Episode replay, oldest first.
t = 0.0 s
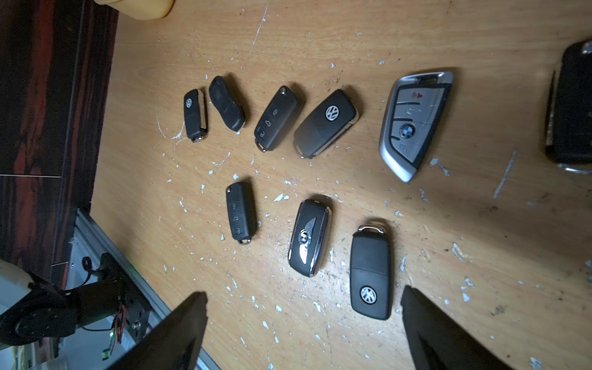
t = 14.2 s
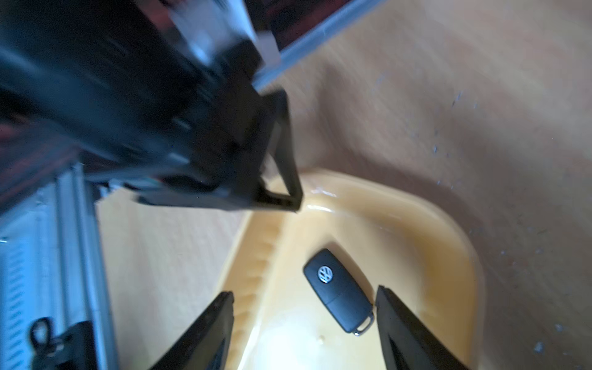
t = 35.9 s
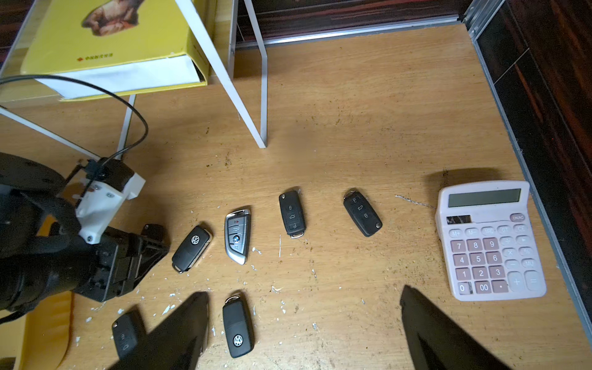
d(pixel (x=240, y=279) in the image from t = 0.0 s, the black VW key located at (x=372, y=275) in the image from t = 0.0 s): 0.171 metres.
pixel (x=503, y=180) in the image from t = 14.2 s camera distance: 0.194 metres.
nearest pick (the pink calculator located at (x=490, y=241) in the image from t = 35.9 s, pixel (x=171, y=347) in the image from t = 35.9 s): Pixel (x=171, y=347) in the image from t = 35.9 s.
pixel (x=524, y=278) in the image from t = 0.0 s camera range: 0.134 metres.
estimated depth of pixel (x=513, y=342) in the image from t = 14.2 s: 0.159 metres.
